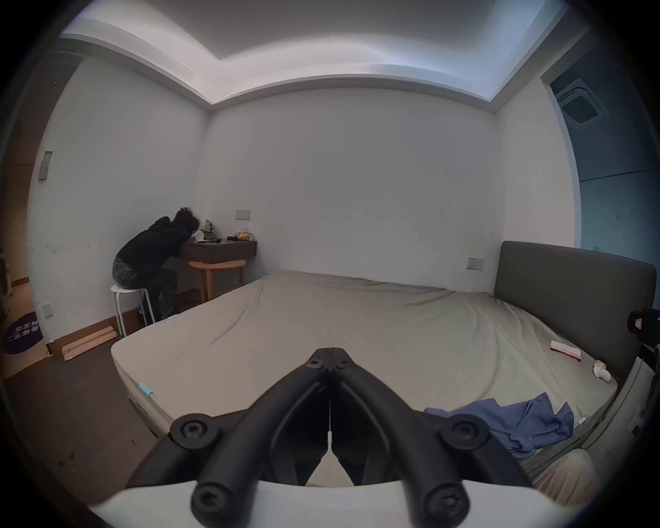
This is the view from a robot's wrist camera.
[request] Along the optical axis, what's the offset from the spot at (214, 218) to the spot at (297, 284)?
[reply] -1.6 ft
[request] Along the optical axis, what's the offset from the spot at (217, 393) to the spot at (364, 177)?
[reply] 3.8 ft
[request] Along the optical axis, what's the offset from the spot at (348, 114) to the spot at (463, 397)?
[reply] -3.5 ft
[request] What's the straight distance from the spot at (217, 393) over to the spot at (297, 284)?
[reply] 3.3 ft
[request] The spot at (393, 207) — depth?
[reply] 4.9 ft
